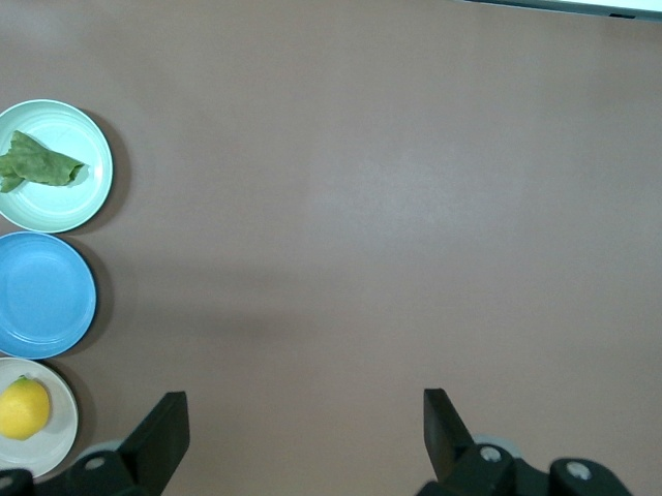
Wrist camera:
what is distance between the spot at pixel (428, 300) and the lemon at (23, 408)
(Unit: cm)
Estimated: 63.1 cm.
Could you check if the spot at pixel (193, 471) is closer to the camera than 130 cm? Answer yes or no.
yes
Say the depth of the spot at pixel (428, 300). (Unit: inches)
24.9 in, roughly.
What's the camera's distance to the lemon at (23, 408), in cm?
Estimated at 58.8 cm.
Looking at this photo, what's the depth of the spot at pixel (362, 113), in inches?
24.2 in, roughly.
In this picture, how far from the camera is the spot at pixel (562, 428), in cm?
The camera is 64.4 cm from the spot at pixel (562, 428).
